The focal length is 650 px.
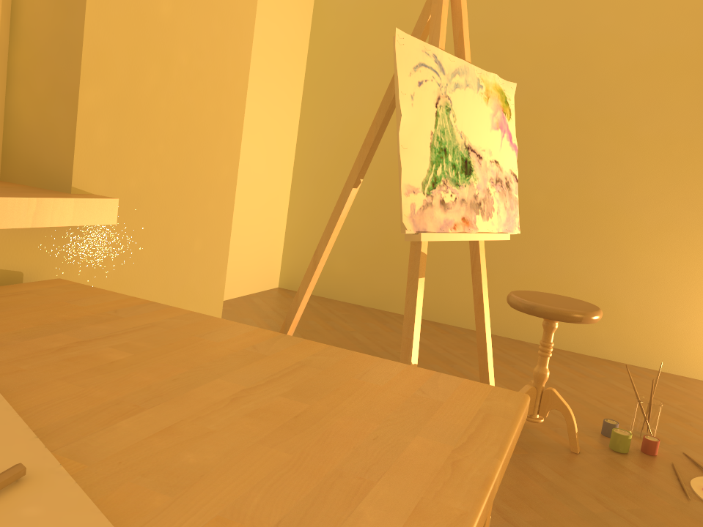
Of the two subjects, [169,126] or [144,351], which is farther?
[169,126]

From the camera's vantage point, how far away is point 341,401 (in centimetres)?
61

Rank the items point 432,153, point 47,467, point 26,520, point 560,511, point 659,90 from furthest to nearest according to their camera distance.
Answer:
point 659,90 → point 432,153 → point 560,511 → point 47,467 → point 26,520

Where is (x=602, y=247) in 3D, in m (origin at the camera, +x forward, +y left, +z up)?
(3.94, -1.52, 0.10)

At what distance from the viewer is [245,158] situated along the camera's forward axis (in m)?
4.04

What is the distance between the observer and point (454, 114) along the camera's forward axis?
8.56 feet

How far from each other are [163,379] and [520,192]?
147 inches

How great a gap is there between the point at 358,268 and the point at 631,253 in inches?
68.9

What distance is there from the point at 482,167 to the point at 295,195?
6.92 ft

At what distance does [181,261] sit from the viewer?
1.26m

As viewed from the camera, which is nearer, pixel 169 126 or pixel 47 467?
pixel 47 467

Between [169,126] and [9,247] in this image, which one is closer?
[9,247]

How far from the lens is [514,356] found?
12.3 ft

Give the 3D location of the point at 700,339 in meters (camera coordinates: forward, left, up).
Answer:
(3.78, -2.03, -0.44)

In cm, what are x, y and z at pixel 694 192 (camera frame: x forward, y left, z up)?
(373, -197, 41)

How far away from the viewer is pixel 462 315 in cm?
429

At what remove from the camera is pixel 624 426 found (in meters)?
2.82

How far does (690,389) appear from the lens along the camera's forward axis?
3.56 meters

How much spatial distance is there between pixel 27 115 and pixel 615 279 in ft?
11.9

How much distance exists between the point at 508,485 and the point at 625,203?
92.8 inches

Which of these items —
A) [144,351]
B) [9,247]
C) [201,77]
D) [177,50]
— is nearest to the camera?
[144,351]

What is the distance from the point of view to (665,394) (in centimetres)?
339

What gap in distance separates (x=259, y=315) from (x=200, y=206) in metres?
2.62
